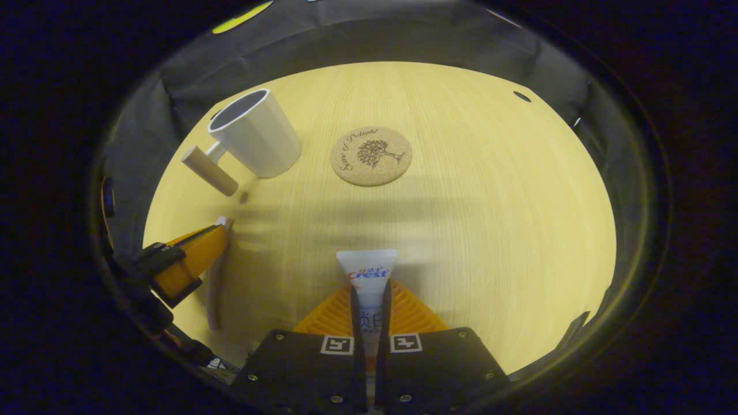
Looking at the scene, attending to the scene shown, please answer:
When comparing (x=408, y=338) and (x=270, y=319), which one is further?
(x=270, y=319)

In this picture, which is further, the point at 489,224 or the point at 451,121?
the point at 451,121

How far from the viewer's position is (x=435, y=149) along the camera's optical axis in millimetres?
169

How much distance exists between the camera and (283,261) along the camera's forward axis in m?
0.147

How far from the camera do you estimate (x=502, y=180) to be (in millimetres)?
150

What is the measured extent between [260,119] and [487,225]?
21.1 cm

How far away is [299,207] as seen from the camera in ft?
0.532

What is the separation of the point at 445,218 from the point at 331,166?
0.383 ft

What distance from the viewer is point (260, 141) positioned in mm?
130

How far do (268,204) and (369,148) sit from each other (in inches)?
4.57

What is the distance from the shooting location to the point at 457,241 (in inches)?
5.39

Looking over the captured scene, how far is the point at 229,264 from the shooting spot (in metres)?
0.152

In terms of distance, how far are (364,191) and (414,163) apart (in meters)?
0.058

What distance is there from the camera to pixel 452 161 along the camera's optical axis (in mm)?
163

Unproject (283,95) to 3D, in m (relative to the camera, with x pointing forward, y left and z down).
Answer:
(0.262, 0.156, -0.287)

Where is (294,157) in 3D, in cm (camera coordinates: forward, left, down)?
(17.8, 7.1, -8.1)

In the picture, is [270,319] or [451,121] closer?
[270,319]

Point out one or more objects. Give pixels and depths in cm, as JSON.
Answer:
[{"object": "coaster", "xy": [371, 155], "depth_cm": 16.7}, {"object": "white toothpaste tube", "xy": [367, 271], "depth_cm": 13.1}, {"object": "toothbrush handle", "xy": [214, 294], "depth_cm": 13.9}, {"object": "pale wooden table", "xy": [490, 219], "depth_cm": 13.9}, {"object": "cup", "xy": [253, 134], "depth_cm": 11.9}]
